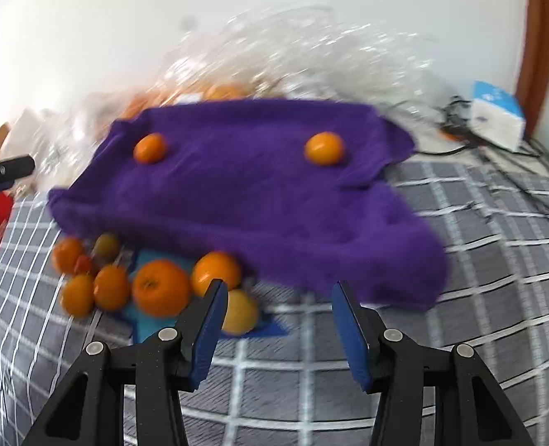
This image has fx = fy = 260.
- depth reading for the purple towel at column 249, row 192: 22.9 cm
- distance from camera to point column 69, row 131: 31.6 cm
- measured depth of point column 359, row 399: 11.7 cm
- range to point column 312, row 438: 10.5 cm
